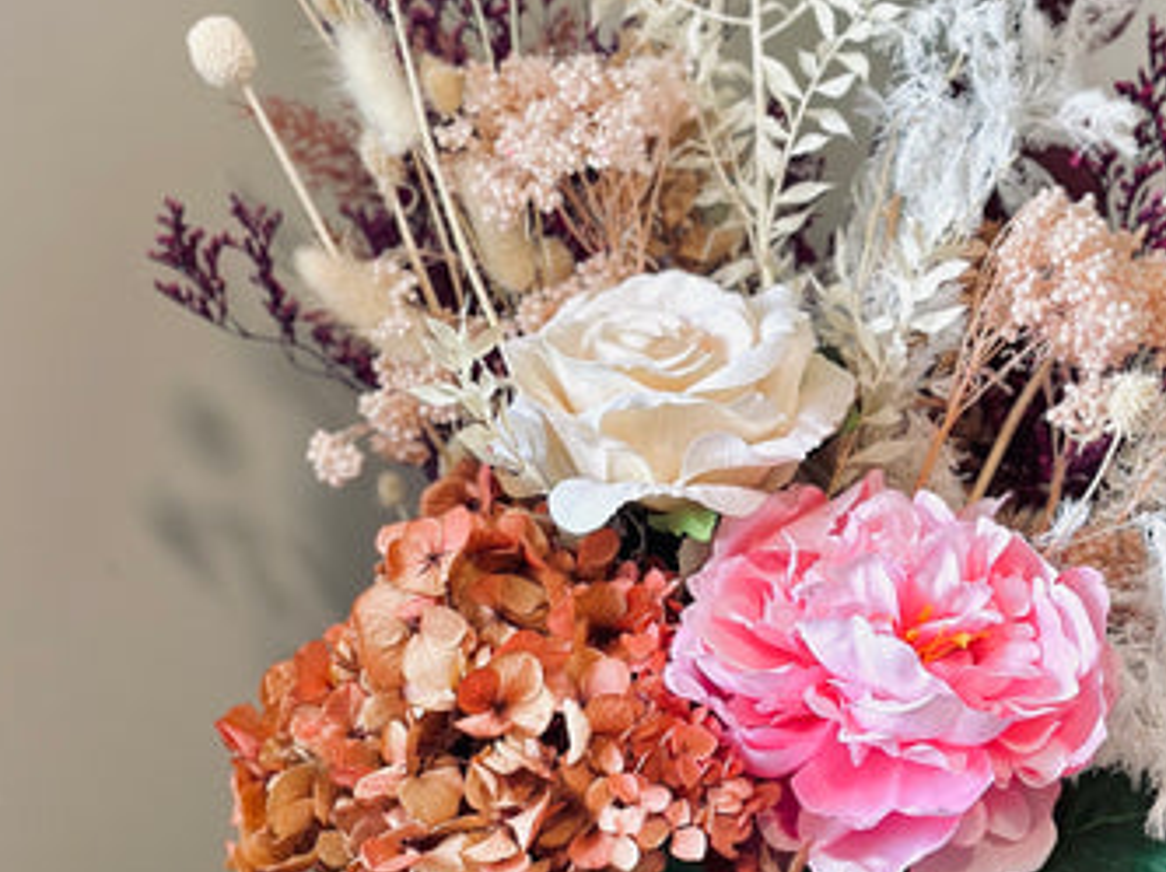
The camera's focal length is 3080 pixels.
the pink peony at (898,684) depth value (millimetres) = 818
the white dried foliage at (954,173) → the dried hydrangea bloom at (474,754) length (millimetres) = 213
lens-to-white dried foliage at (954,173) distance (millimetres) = 877
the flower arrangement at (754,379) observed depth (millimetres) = 841
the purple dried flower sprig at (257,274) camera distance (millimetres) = 1039
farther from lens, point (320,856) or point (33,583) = point (33,583)
